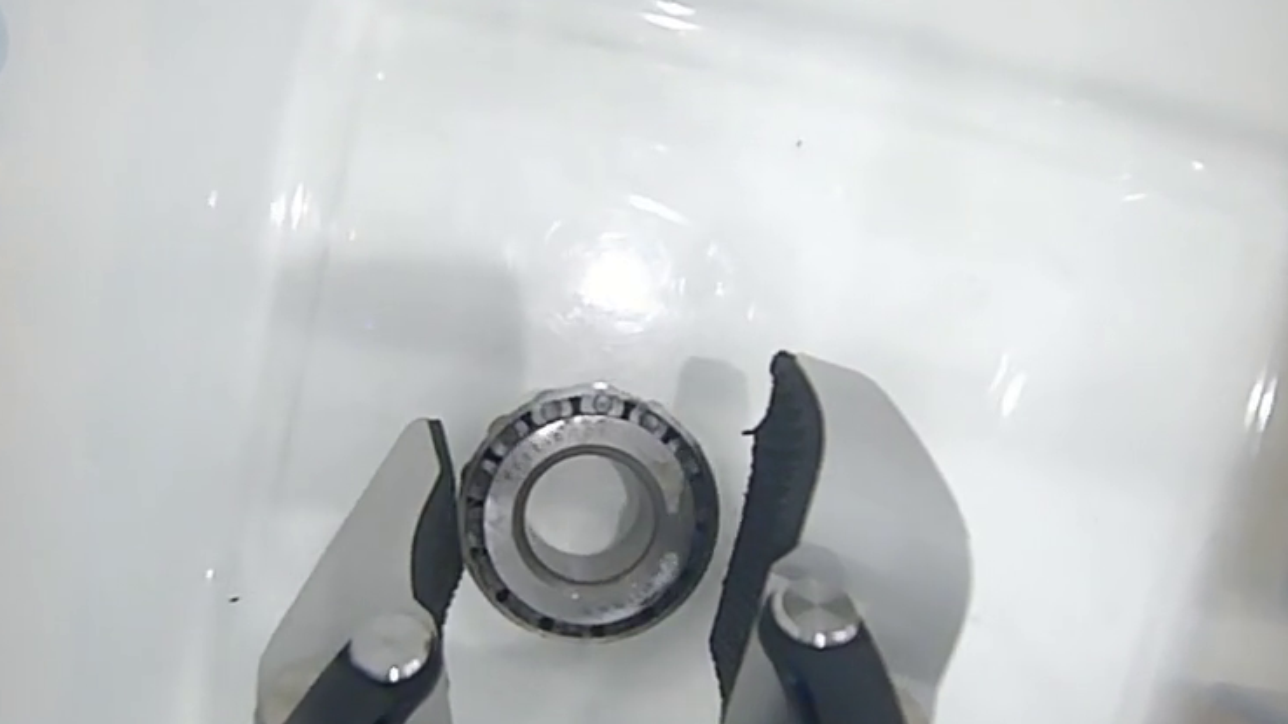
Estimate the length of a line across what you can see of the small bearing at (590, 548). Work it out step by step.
Physical size ≈ 3.7 cm
Edge pixels: (590, 388), (590, 639)
Size in pixels = 639 - 388 = 251 px
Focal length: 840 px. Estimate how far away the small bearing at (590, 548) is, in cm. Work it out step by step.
Distance from the camera = focal length × physical size / size in pixels = 840 × 3.7 / 251 = 12.4 cm
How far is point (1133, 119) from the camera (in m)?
0.13
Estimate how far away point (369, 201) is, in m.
0.13
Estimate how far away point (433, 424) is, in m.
0.12
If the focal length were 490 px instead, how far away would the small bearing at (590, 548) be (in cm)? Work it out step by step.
Distance from the camera = focal length × physical size / size in pixels = 490 × 3.7 / 251 = 7.2 cm
